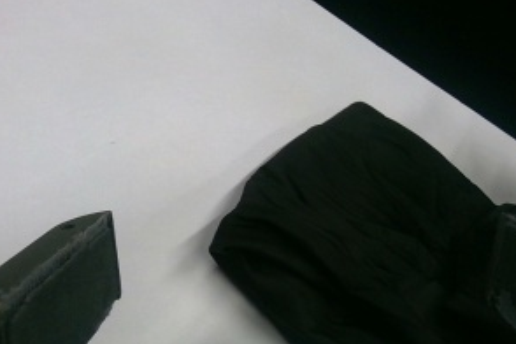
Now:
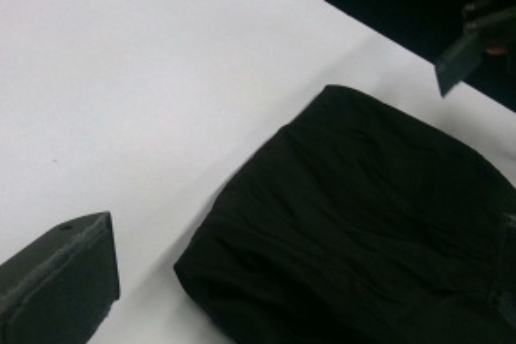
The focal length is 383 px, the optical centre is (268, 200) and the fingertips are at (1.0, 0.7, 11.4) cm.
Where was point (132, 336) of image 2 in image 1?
[168, 302]
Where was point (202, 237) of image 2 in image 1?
[239, 216]
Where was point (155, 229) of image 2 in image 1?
[192, 206]
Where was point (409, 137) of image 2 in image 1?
[414, 151]
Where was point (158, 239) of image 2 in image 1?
[195, 216]
